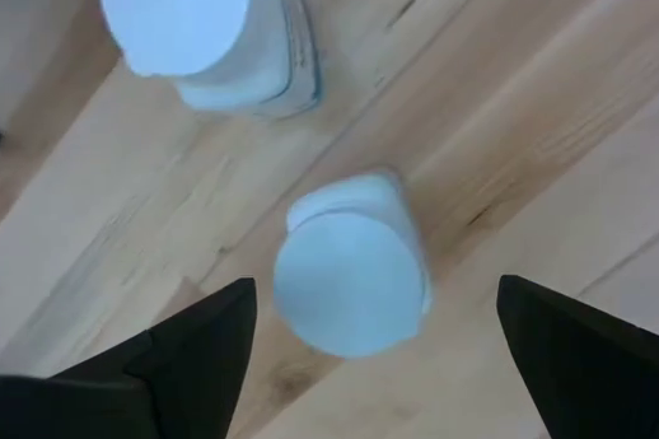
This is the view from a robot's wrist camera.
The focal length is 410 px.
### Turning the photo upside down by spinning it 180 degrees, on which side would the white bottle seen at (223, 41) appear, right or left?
right

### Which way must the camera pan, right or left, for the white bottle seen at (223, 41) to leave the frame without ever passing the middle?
right

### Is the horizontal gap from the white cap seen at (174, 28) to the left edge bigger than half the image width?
no

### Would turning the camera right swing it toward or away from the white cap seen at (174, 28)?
away from

